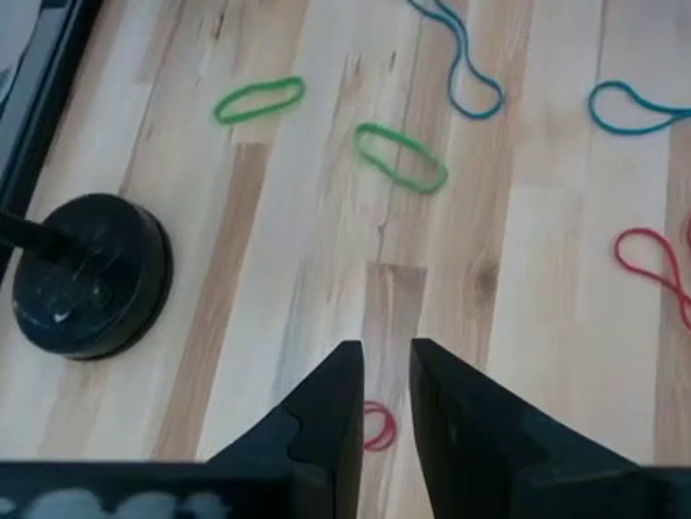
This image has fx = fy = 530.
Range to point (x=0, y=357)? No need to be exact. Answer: 42 centimeters
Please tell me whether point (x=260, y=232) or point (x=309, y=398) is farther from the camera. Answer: point (x=260, y=232)
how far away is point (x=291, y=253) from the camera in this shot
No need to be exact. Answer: 37 centimeters
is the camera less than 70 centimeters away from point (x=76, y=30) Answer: yes
